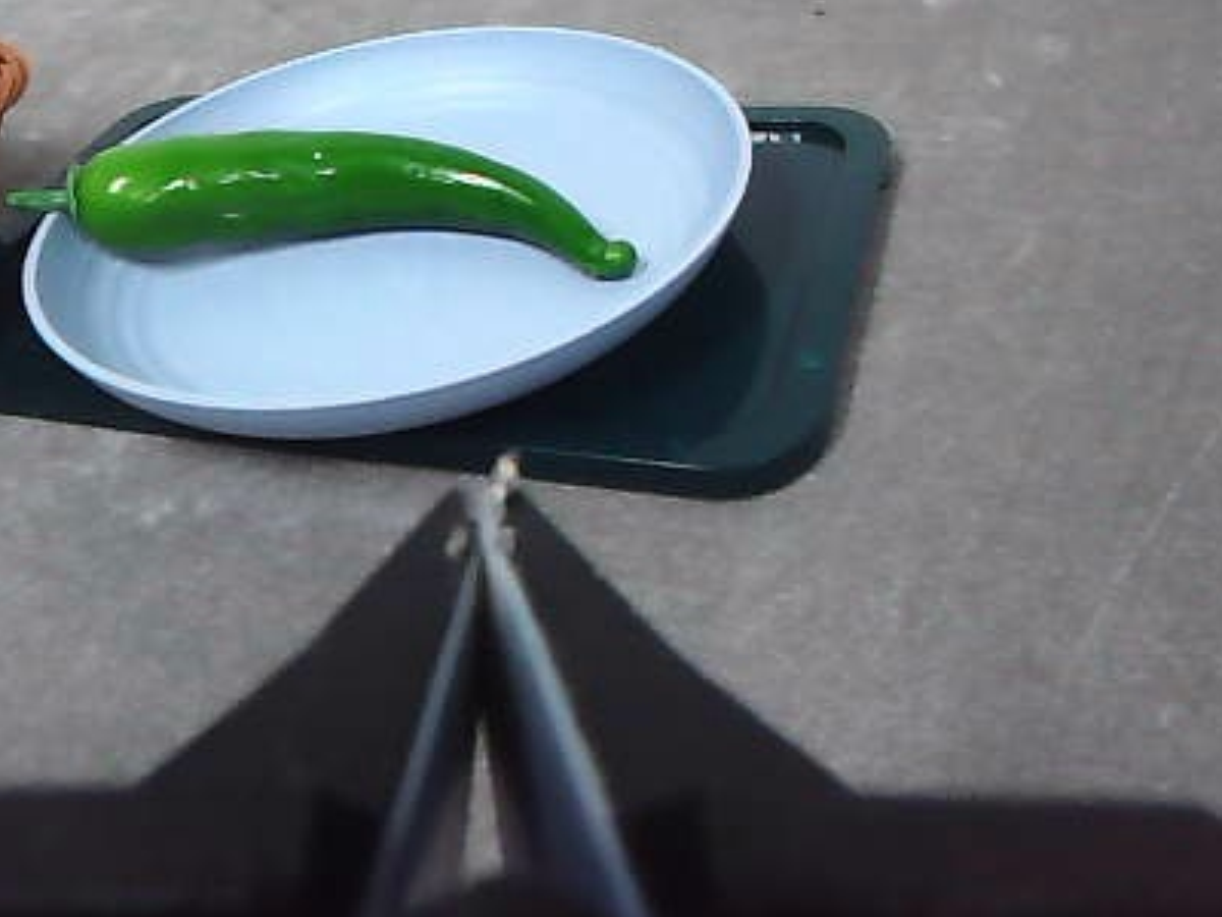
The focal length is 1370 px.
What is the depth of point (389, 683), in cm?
9.1
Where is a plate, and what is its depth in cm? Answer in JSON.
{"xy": [380, 331], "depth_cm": 36.2}
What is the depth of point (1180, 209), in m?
0.36
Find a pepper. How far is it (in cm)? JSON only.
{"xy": [236, 187], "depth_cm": 38.7}
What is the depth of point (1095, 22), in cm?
44.4
